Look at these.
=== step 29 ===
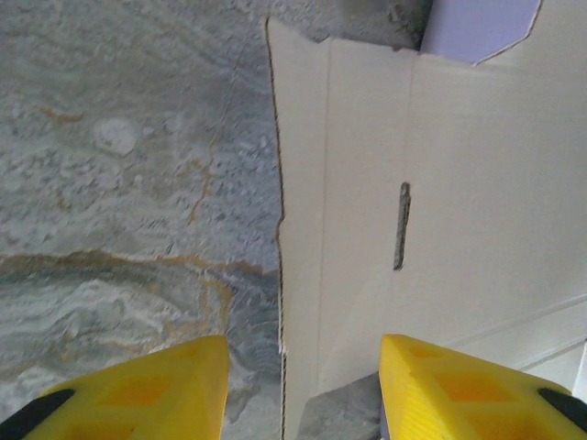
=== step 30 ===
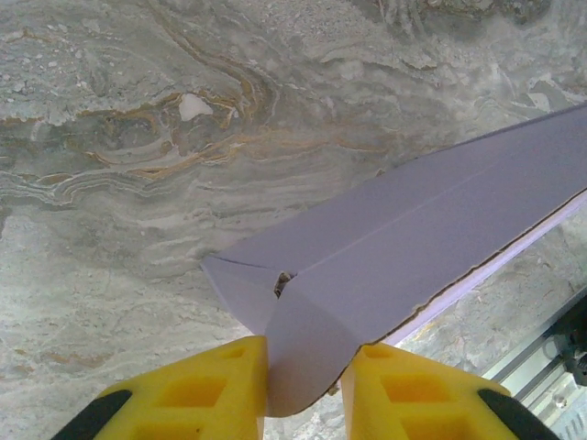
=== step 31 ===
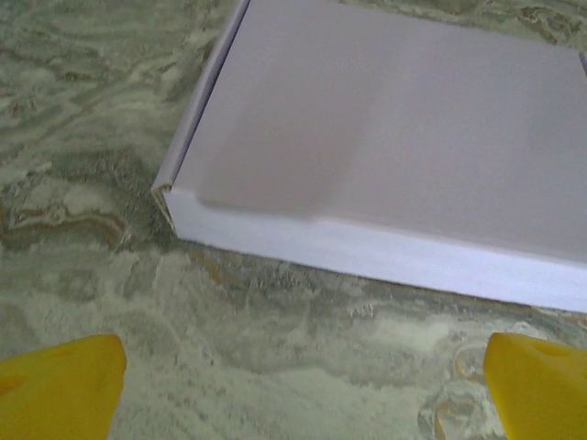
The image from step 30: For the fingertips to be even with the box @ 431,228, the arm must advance 3 centimeters.
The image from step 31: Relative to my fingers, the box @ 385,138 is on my right.
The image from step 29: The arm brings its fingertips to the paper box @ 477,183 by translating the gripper 8 centimeters to the right, 1 centimeter up and 10 centimeters forward.
